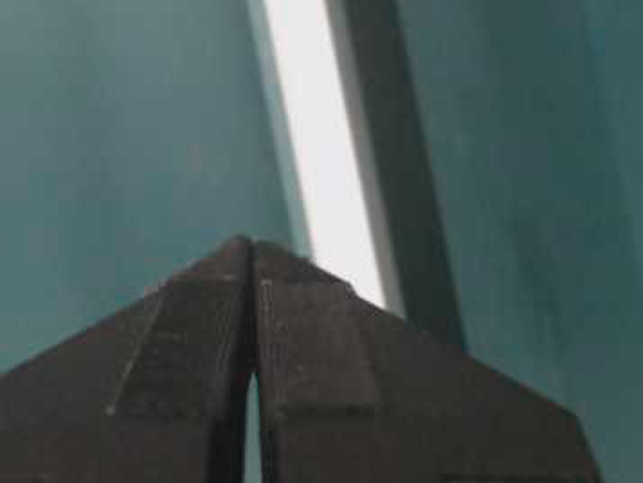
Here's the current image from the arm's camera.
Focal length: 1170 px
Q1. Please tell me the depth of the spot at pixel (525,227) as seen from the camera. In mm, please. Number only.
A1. 324

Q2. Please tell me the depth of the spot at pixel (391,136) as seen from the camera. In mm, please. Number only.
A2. 328

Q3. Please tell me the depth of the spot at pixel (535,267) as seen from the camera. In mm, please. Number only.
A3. 323

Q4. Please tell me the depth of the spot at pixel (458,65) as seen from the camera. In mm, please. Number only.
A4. 326

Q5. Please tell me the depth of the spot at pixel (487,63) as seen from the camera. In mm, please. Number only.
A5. 325

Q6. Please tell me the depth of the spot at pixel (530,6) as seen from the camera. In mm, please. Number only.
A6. 322

